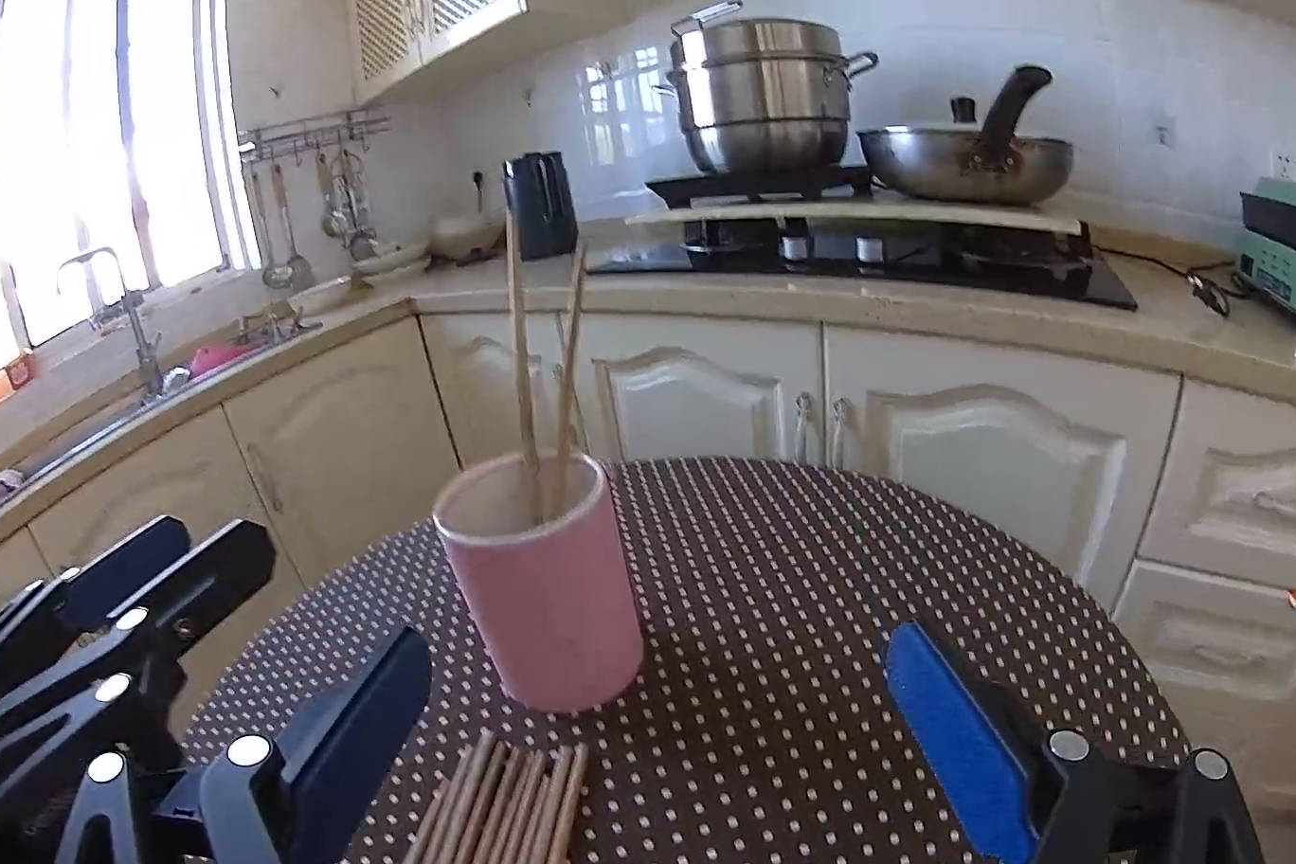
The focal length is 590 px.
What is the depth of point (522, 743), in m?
0.261
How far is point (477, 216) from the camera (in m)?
1.553
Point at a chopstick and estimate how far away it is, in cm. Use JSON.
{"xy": [515, 265], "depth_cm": 30.0}
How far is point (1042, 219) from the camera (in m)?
0.519
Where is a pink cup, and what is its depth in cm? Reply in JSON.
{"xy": [548, 595], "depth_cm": 24.2}
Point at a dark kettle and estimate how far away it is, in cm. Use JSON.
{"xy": [537, 189], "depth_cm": 109.9}
